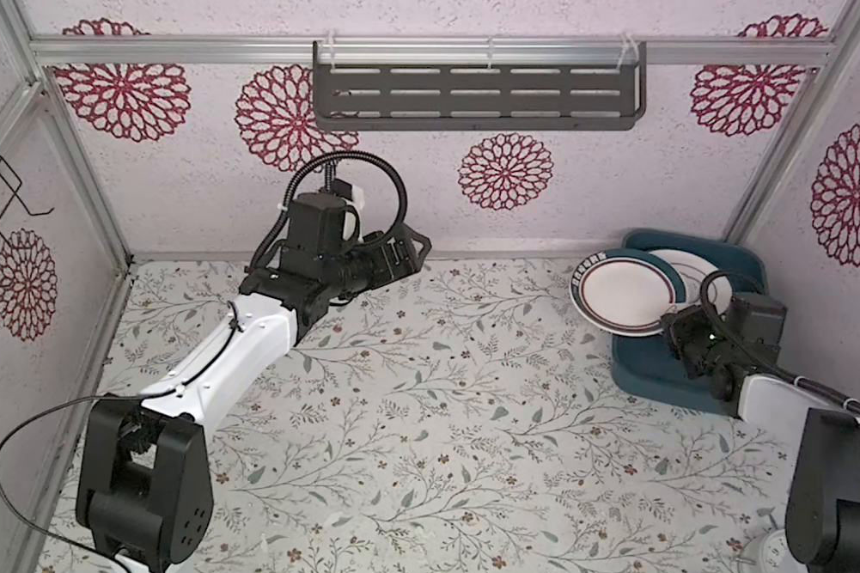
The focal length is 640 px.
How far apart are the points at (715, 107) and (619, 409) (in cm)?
52.4
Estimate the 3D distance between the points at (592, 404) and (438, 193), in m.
0.469
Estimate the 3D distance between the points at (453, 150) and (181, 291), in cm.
56.1
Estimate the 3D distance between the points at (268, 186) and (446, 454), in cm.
57.6
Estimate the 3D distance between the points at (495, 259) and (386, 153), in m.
0.300
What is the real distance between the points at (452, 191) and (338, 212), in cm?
52.5
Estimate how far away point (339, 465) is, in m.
0.964
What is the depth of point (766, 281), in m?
1.128
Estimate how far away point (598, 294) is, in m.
1.030
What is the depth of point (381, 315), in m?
1.151
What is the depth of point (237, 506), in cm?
92.0
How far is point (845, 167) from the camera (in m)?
0.974
